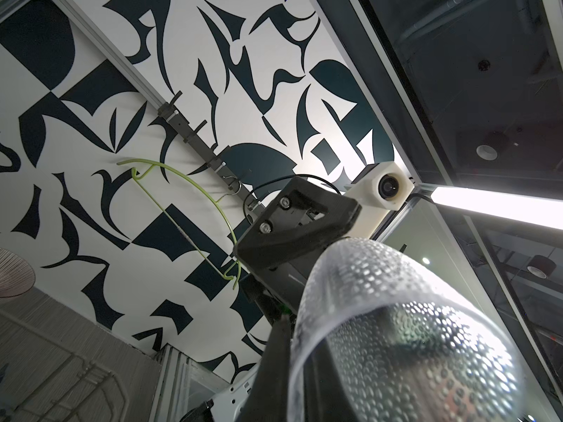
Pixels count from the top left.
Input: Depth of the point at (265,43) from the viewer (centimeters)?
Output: 63.8 centimeters
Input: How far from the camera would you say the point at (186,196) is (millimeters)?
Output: 652 millimeters
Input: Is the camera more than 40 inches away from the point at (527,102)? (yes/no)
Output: yes
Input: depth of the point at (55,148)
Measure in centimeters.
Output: 55.3 centimeters
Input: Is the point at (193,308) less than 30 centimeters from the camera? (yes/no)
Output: no
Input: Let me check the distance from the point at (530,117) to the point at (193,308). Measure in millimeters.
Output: 2609 millimeters
